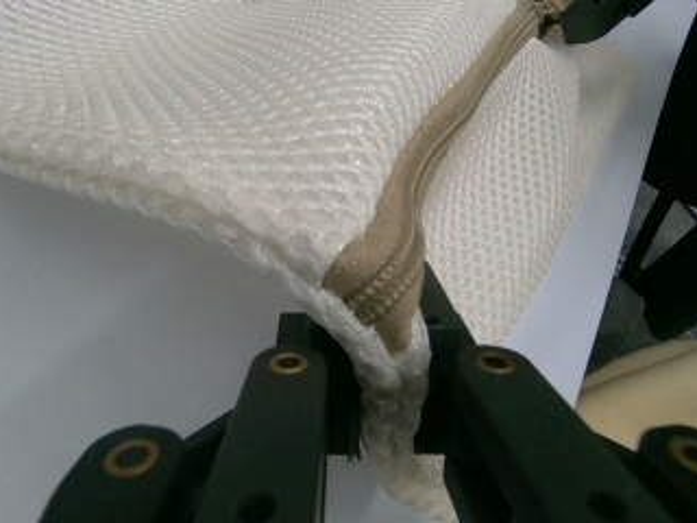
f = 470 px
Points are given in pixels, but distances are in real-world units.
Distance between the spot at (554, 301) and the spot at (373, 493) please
approx 11.2 cm
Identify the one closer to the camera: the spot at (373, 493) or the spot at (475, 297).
I'd say the spot at (373, 493).
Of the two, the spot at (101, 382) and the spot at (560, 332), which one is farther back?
The spot at (560, 332).
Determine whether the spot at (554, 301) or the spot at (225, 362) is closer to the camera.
The spot at (225, 362) is closest.
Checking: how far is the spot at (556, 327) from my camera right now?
Around 17.3 cm.
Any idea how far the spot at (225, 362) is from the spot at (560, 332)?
Looks like 12.0 cm.
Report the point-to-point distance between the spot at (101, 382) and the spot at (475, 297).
Approximately 9.8 cm.
